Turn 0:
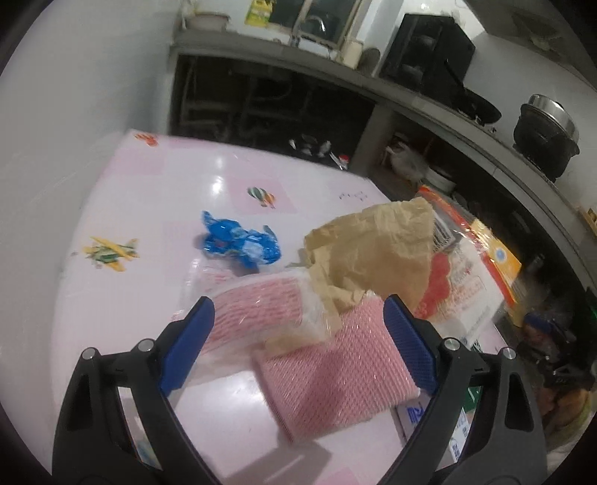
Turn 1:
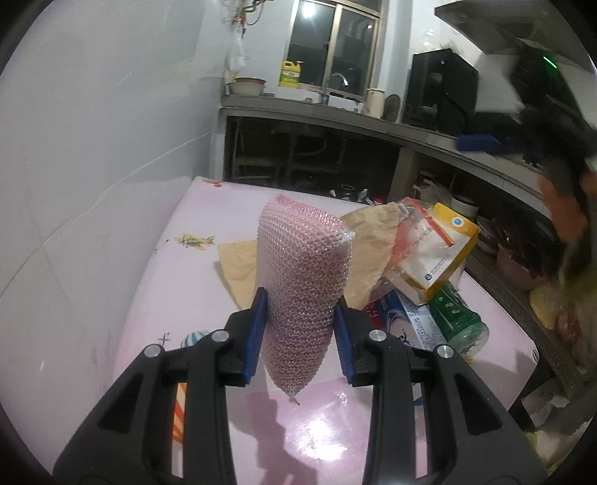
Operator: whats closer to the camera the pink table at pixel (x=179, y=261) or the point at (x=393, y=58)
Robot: the pink table at pixel (x=179, y=261)
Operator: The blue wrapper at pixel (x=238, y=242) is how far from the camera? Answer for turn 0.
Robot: about 21.9 centimeters
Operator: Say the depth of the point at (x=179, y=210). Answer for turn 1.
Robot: about 43.6 centimeters
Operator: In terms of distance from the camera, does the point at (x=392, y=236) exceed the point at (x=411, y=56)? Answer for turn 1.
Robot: no
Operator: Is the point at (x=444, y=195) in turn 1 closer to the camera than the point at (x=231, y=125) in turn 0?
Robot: yes
